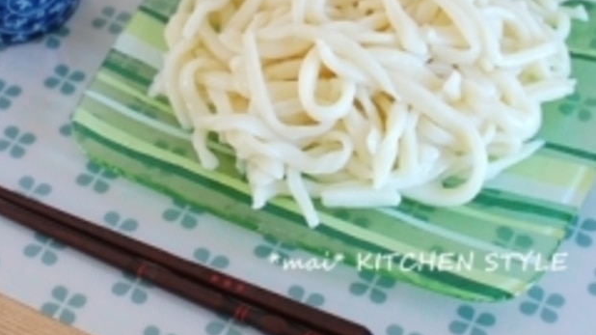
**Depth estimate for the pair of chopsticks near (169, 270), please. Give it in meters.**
0.767

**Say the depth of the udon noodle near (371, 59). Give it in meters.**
0.793

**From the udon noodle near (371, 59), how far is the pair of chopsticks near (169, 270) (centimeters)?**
12.6

